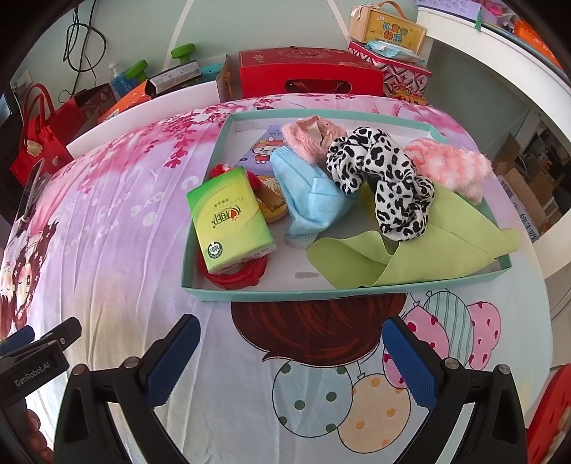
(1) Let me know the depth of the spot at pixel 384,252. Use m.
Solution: 0.141 m
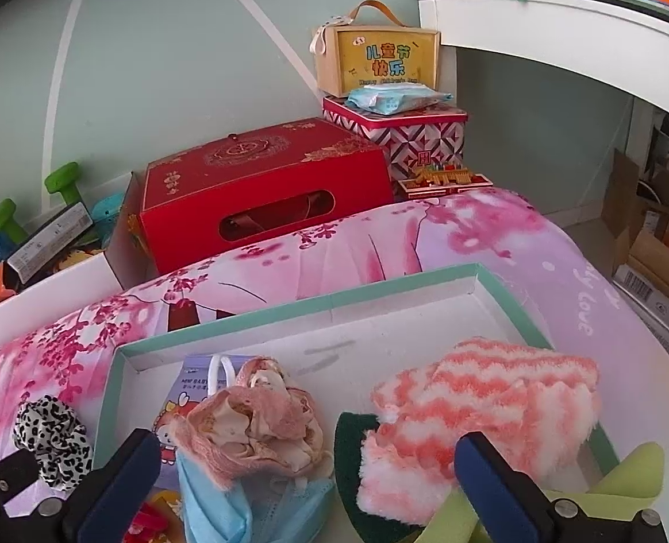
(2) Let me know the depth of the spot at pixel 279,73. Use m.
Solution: 0.593 m
